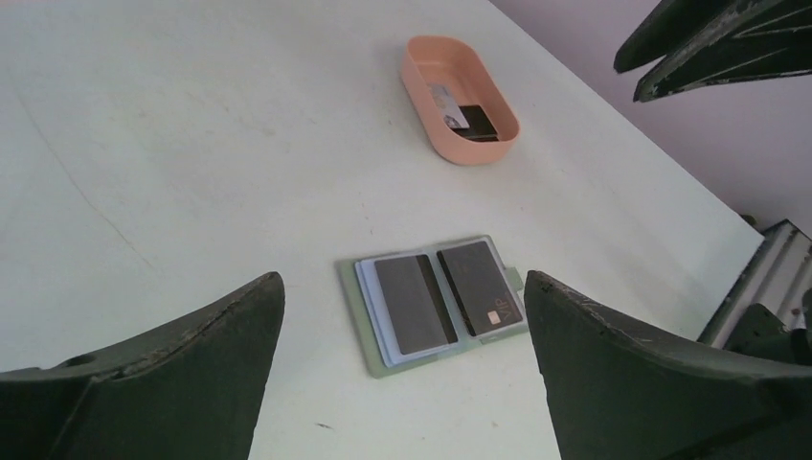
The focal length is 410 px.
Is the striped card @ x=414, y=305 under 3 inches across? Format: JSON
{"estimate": true}
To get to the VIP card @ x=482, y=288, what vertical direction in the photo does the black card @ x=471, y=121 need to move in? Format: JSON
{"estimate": "down"}
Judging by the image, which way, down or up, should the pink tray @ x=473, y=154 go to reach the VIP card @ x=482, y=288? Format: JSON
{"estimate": "down"}
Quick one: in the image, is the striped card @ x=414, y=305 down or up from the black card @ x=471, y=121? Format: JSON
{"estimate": "down"}
